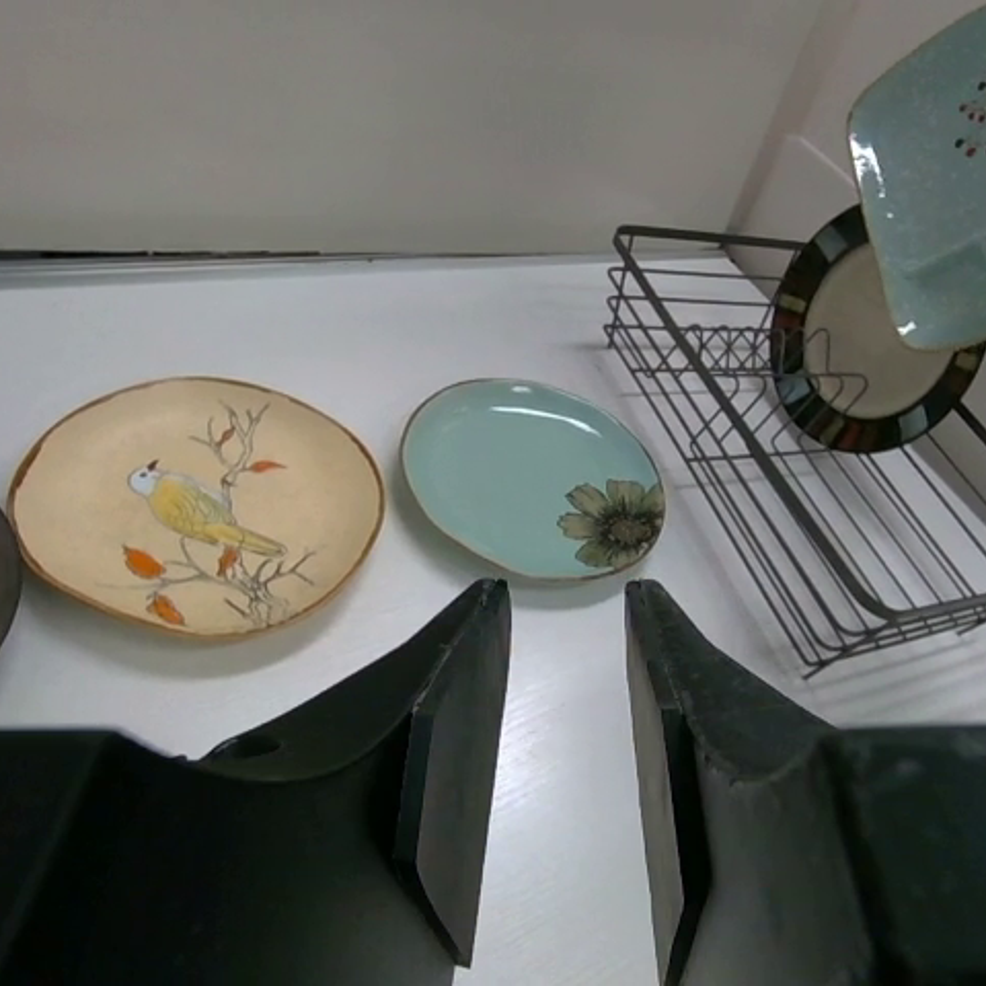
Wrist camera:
The teal flowered plate near [522, 471] is roughly 0.195 metres across.
The cream floral plate near [190, 504] is roughly 0.192 metres across.
Seen from the camera, of the dish rack and the cream floral plate near [190, 504] the further one is the dish rack.
In this photo, of the pale-teal dish near [984, 231] and the teal flowered plate near [522, 471], the one closer to the camera is the pale-teal dish.
